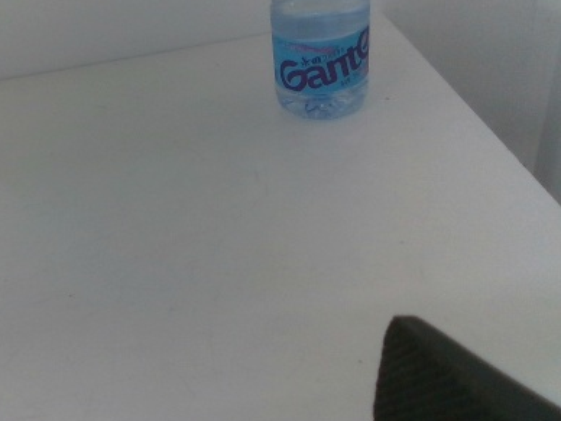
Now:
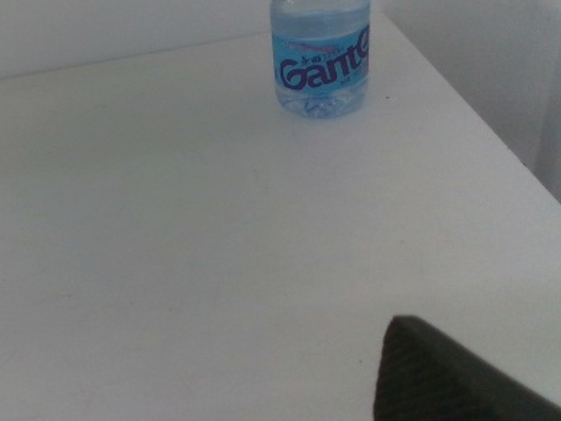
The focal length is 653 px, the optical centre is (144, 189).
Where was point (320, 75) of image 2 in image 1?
[320, 77]
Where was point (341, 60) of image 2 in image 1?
[341, 60]
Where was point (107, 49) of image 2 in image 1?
[108, 50]
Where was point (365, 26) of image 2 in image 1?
[364, 27]
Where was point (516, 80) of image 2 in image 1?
[516, 80]
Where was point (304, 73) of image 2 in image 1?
[304, 74]
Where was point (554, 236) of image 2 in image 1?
[553, 236]
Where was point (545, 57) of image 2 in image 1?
[545, 57]
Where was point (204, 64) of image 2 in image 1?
[204, 65]
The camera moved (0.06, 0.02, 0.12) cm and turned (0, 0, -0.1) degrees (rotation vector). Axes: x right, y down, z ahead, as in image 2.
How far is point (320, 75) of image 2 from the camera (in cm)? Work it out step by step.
Same point in image 1: (320, 77)
Lens distortion: small
Without the rotation = (320, 77) rotated by (0, 0, 0.1) degrees = (320, 77)
Parallax in y = 77 - 75 = 2 px, too small to triangulate
Estimated depth ≈ 44.0 cm
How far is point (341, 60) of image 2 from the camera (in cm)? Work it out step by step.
Same point in image 1: (341, 60)
Lens distortion: small
Without the rotation = (341, 60) rotated by (0, 0, 0.1) degrees = (341, 60)
Parallax in x = 341 - 341 = 0 px, too small to triangulate
Estimated depth ≈ 43.6 cm
